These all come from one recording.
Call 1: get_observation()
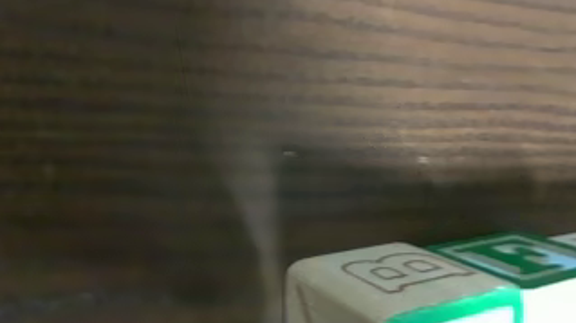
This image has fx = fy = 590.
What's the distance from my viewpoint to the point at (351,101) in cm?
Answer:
11.4
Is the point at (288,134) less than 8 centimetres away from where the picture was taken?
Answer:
No
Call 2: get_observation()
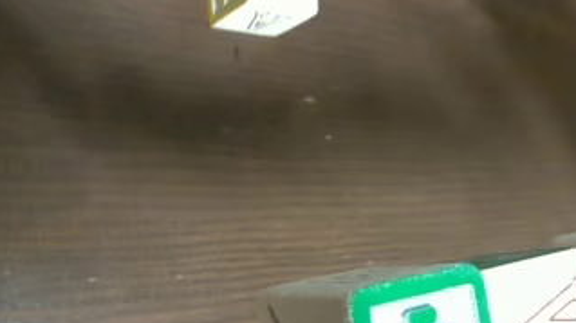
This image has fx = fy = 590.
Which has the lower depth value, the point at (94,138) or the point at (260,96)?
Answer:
point at (94,138)
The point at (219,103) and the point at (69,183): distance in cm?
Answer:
6.6
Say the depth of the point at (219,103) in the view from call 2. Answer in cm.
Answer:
22.9
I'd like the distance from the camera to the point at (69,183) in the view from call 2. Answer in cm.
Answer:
19.1
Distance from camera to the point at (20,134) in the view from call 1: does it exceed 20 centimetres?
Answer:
No
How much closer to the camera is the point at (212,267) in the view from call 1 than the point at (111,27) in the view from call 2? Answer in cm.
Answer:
10.3
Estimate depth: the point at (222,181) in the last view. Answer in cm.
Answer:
22.5
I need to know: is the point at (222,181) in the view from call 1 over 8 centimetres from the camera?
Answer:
Yes
